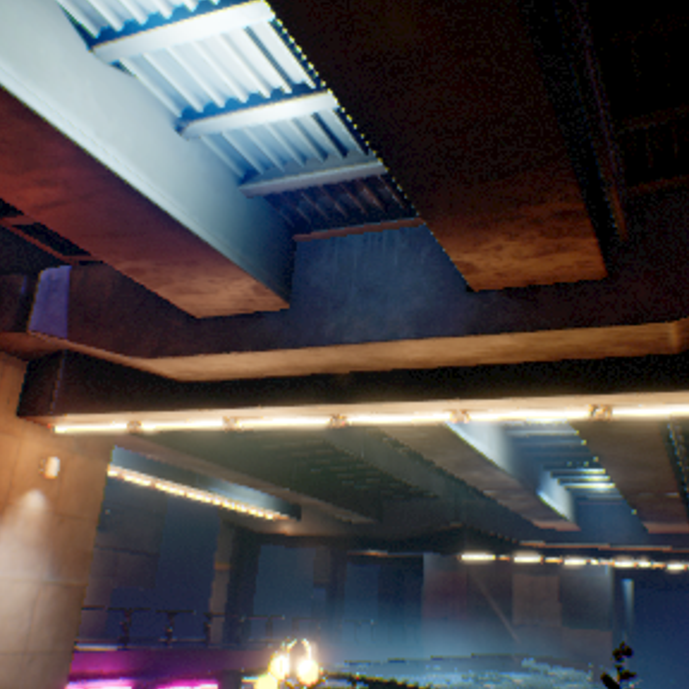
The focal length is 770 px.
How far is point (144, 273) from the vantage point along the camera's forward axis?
12.8 metres

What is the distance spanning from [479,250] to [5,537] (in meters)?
12.6

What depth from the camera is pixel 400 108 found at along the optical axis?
7960 mm

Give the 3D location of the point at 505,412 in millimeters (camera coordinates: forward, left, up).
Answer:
(13688, -2883, -1168)

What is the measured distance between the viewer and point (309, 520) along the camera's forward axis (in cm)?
4753

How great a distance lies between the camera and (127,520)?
5727 cm

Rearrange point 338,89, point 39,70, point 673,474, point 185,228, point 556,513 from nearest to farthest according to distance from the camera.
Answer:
1. point 338,89
2. point 39,70
3. point 185,228
4. point 673,474
5. point 556,513

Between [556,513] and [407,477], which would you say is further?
[407,477]

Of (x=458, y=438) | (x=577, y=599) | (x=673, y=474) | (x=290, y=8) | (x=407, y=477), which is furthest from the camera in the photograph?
(x=577, y=599)

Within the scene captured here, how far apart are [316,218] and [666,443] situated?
49.1 feet

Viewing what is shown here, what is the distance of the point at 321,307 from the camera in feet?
43.7

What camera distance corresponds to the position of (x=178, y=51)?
9.70 metres

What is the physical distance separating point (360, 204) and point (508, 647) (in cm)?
4425

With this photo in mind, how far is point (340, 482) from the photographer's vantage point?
40.9m

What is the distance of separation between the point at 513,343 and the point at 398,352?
1.99 m

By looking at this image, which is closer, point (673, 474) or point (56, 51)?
point (56, 51)

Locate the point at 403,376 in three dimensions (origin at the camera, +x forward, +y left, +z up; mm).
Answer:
(13860, -1066, -537)

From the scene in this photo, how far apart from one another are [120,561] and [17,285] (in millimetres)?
43750

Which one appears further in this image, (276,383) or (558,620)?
(558,620)

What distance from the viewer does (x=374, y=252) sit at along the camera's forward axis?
43.4 ft

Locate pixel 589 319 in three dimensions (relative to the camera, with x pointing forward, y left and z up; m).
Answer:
(11.25, -3.63, 0.41)

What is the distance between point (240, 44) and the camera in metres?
9.55

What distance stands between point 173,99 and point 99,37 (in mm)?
1494
